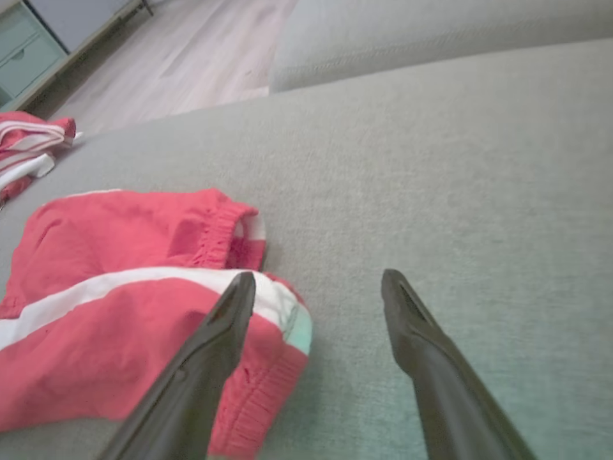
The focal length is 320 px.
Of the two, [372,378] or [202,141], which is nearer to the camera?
[372,378]

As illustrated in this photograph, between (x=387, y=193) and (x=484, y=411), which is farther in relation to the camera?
(x=387, y=193)

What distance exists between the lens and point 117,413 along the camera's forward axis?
16.1cm

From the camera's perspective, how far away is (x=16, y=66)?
1723 millimetres

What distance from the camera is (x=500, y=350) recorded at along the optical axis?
0.139m

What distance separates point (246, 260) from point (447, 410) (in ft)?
0.512

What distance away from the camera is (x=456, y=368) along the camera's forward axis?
0.068 metres

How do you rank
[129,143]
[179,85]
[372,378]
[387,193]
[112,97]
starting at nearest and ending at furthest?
[372,378] < [387,193] < [129,143] < [179,85] < [112,97]

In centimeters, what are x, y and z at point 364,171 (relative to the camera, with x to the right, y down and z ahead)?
(4.2, -4.2, 23.2)

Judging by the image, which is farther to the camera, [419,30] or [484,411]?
[419,30]

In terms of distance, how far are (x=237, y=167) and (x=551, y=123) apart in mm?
240

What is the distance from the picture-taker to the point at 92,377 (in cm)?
15.3

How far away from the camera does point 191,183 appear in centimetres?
29.2

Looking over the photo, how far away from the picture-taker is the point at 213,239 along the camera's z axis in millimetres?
193

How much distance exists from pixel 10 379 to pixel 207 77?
1543mm

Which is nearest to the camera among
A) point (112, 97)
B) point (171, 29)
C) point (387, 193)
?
point (387, 193)

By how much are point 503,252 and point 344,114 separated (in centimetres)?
18.7

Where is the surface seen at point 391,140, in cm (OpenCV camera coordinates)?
(6.5, -6.8, 24.6)

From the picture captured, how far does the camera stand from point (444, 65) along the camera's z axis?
0.304 m

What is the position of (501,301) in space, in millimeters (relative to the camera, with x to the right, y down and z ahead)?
(97, 35, 151)

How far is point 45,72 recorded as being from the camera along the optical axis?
186.6cm

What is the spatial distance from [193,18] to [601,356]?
8.764ft

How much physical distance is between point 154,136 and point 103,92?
1852mm
